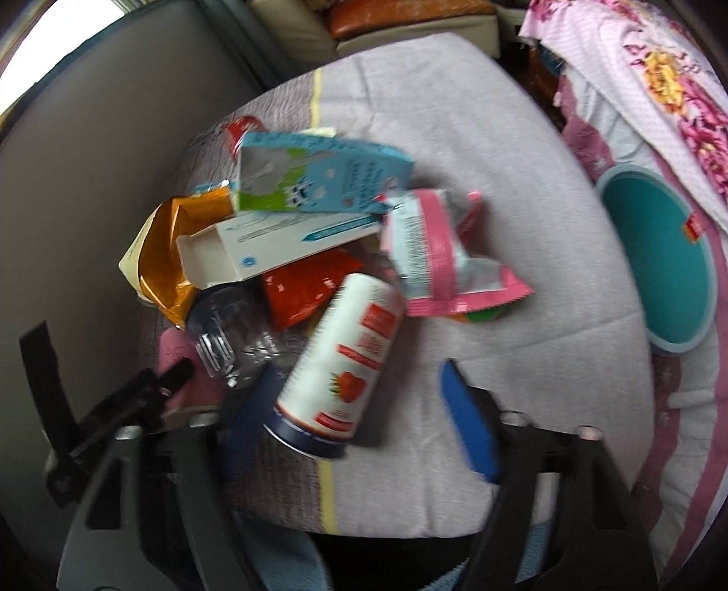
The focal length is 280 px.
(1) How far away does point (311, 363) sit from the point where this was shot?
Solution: I'd say 154 millimetres.
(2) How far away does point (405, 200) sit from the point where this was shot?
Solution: I'd say 154 millimetres.
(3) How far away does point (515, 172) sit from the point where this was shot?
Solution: I'd say 194 millimetres.
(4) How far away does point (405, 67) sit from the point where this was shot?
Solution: I'd say 287 millimetres.
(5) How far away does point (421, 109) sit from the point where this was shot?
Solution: I'd say 248 millimetres.
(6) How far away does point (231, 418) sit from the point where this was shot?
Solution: I'd say 79 millimetres.
